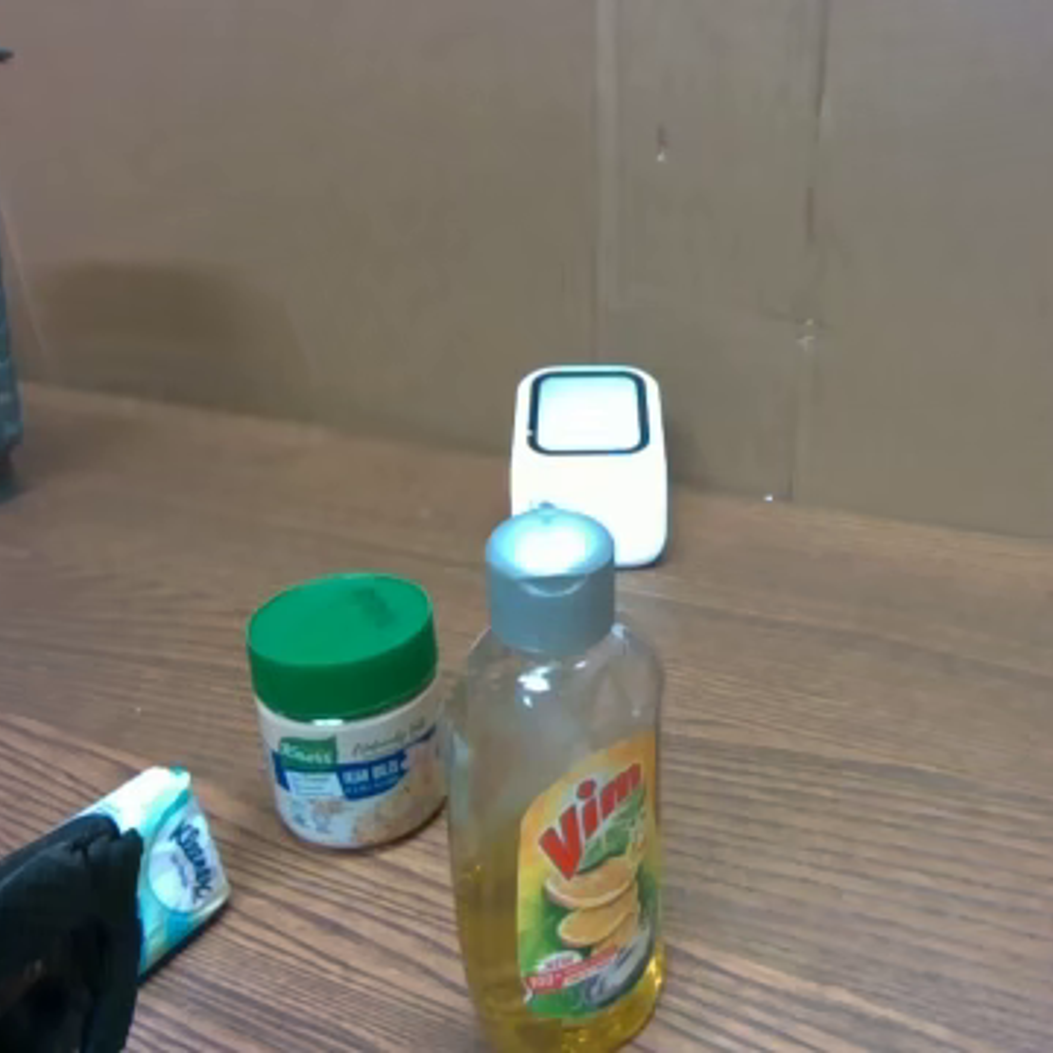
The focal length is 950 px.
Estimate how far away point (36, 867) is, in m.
0.080
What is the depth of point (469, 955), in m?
0.270
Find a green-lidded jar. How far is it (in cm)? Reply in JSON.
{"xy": [340, 639], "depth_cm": 33.0}
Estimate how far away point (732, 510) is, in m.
0.643
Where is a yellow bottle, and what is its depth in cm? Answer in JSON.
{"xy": [554, 712], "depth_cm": 22.8}
